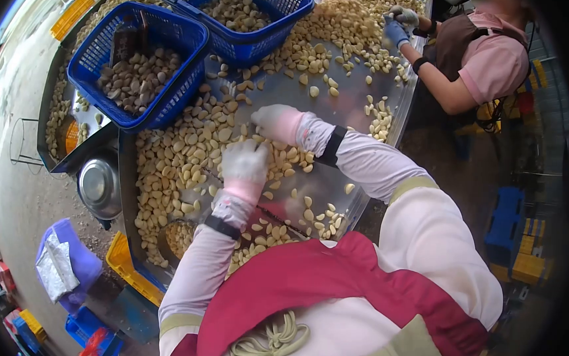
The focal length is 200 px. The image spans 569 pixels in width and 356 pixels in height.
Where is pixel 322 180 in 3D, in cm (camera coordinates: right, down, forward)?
(11.9, 0.8, 62.1)

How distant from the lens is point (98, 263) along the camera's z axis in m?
0.83

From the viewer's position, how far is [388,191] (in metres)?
0.31

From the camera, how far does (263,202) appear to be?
581mm

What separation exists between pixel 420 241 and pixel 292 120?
0.29 m

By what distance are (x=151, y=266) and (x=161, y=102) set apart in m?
0.40

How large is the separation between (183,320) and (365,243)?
0.896 feet

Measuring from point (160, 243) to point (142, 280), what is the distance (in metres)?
0.31

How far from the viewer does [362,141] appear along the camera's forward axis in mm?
326

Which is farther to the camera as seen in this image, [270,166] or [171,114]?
[270,166]

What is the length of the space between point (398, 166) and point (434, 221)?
4.46 inches

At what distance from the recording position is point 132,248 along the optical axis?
0.36m

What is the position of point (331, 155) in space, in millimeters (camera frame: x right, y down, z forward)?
(83, -39, 351)

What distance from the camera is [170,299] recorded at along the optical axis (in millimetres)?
231

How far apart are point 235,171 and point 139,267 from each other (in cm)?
35.1

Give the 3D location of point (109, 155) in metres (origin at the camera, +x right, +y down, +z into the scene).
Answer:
(-0.460, -0.058, 0.380)

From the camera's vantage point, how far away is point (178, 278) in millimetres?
257

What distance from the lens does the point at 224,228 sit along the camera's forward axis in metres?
0.33

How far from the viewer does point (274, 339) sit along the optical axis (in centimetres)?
13.5
